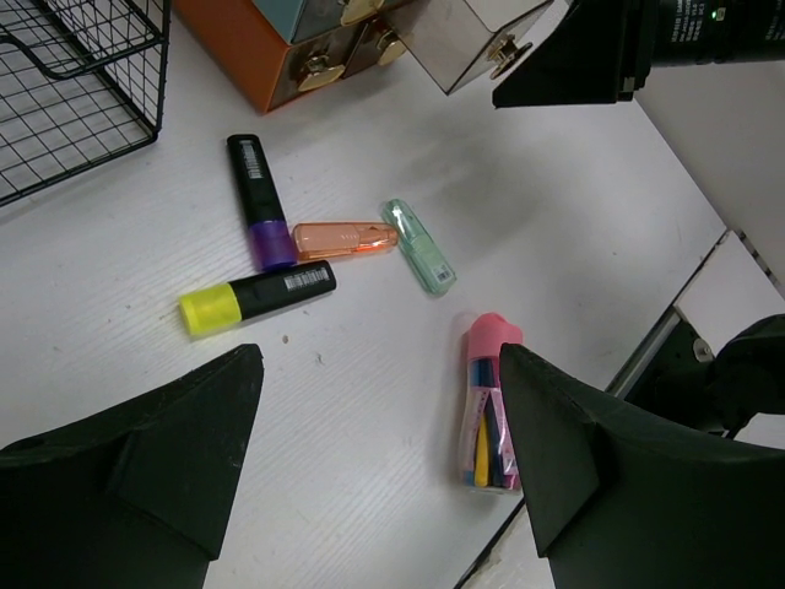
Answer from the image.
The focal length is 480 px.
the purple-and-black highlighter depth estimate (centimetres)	33
